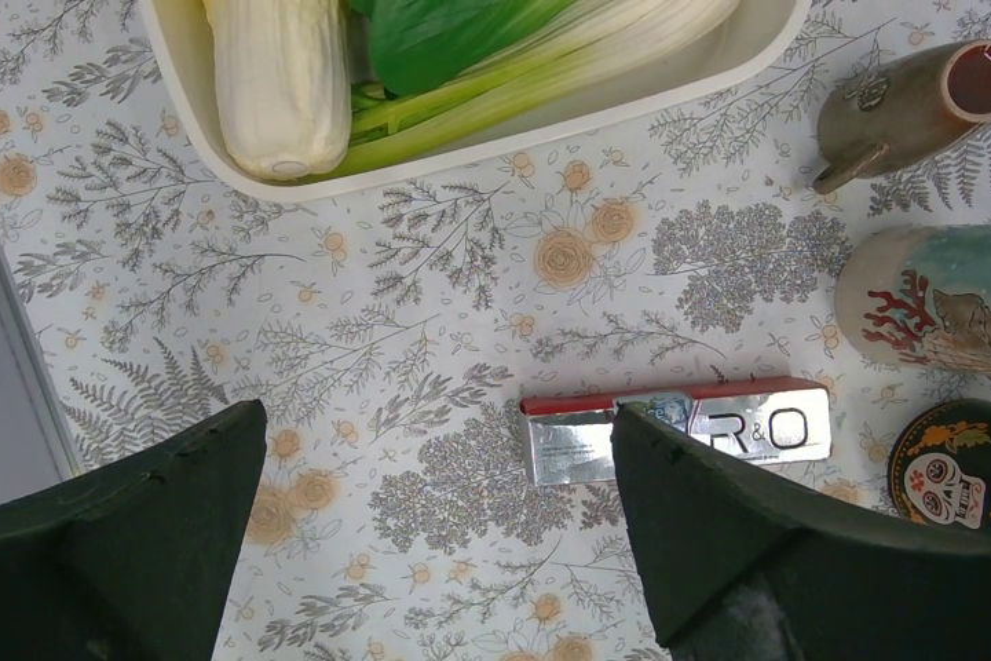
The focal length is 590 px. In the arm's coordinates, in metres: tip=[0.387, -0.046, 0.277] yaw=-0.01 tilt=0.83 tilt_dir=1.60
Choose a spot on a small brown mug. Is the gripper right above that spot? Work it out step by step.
Small brown mug: at (899, 113)
Spot straight below the gripper: (455, 346)
Error right in the image ~ 0.248 m
Error up in the image ~ 0.135 m
Image right, in the arm's axes = (cos(yaw), sin(yaw)) = (cos(-0.01), sin(-0.01)) = (1.000, -0.010)
Image up, in the arm's axes = (-sin(yaw), cos(yaw)) = (0.010, 1.000)
Move = error right * image right + error up * image up = 0.248 * (1.000, -0.010) + 0.135 * (0.010, 1.000) = (0.249, 0.133) m
Target = tip + move = (0.387, -0.046) + (0.249, 0.133) = (0.636, 0.087) m
Length of the move = sqrt(0.249**2 + 0.133**2) = 0.282 m
Lined up (within 0.02 m)? 0.282 >= 0.02, so no
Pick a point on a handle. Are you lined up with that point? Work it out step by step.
Handle: at (838, 175)
Spot straight below the gripper: (455, 346)
Error right in the image ~ 0.234 m
Error up in the image ~ 0.108 m
Image right, in the arm's axes = (cos(yaw), sin(yaw)) = (cos(-0.01), sin(-0.01)) = (1.000, -0.010)
Image up, in the arm's axes = (-sin(yaw), cos(yaw)) = (0.010, 1.000)
Move = error right * image right + error up * image up = 0.234 * (1.000, -0.010) + 0.108 * (0.010, 1.000) = (0.235, 0.106) m
Target = tip + move = (0.387, -0.046) + (0.235, 0.106) = (0.622, 0.060) m
Length of the move = sqrt(0.235**2 + 0.106**2) = 0.258 m
Lined up (within 0.02 m)? 0.258 >= 0.02, so no
